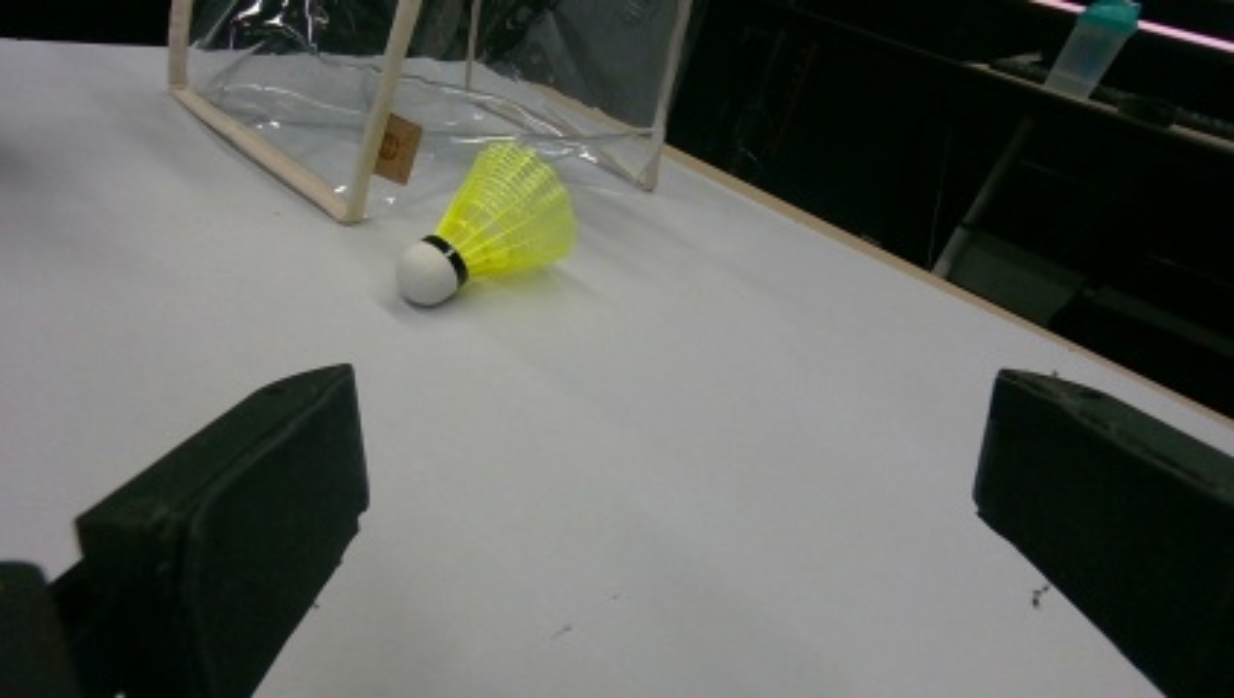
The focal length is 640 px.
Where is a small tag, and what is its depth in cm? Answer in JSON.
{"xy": [400, 141], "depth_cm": 31.4}
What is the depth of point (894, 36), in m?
1.279
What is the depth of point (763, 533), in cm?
21.4
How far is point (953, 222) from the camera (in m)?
1.701
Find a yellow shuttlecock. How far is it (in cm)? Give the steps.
Location: (507, 222)
Edge pixels: (417, 241), (562, 189)
Size in the image = √((562 - 417)² + (241 - 189)²) = 154 px
Actual size ≈ 6.9 cm
Distance = focal length × actual size / size in the image = 640 × 6.9 / 154 = 28.7 cm
